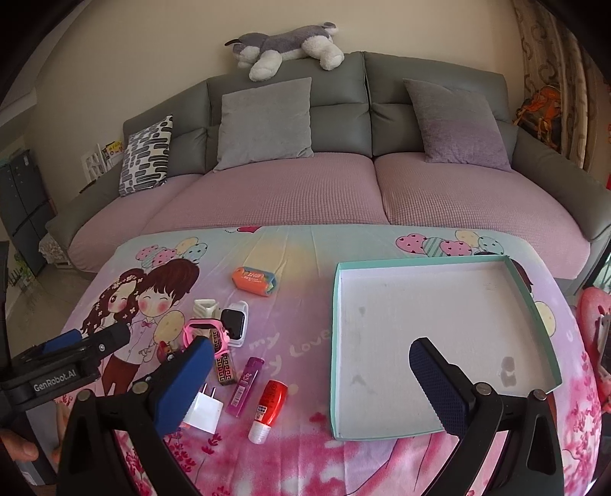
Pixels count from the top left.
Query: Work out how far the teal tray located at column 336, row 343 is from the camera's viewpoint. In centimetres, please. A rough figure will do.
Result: 25 cm
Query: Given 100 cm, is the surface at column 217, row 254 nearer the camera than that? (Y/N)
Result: Y
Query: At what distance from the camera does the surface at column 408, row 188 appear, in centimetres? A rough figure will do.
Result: 56 cm
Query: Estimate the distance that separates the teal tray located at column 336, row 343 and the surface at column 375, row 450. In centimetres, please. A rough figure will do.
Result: 13 cm
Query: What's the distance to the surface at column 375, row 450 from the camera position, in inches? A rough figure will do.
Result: 7 in
